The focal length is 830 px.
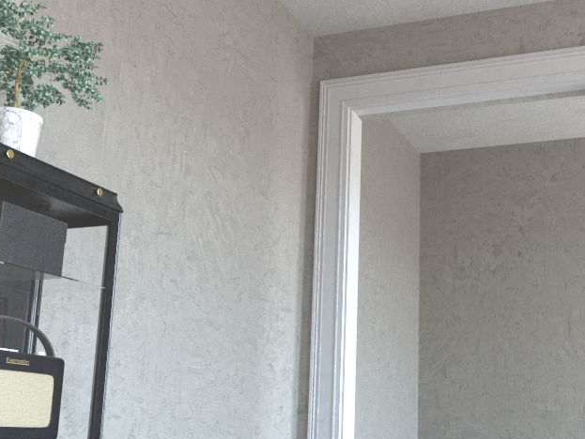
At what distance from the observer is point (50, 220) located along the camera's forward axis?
222 centimetres

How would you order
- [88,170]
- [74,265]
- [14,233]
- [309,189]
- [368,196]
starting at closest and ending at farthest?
[14,233], [74,265], [88,170], [309,189], [368,196]

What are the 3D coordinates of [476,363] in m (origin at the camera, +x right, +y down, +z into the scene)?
(1.53, 1.20, 6.79)

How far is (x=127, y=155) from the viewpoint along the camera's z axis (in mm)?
3572

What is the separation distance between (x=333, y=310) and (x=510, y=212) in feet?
8.92

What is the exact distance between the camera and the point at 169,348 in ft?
12.2

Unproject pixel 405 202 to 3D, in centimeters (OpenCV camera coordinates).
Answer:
(95, -15, 699)

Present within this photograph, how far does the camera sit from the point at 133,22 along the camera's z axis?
12.1 ft

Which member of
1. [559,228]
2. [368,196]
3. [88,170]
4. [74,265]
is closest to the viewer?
[74,265]

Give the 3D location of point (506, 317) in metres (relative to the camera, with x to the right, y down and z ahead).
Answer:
(1.78, 0.82, 6.77)

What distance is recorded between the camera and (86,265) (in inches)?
91.7

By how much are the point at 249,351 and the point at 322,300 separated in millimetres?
714

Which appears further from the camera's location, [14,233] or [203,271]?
[203,271]

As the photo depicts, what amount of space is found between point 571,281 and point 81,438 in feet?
17.1

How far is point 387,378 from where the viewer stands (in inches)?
247

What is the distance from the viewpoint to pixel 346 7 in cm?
504

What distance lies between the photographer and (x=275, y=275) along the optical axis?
4.71 metres

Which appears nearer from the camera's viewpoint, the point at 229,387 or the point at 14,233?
the point at 14,233

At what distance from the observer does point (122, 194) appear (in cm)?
352

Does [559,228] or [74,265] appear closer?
[74,265]

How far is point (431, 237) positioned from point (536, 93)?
2634 millimetres

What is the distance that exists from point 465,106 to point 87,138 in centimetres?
250

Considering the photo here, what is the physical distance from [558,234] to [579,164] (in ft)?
2.07
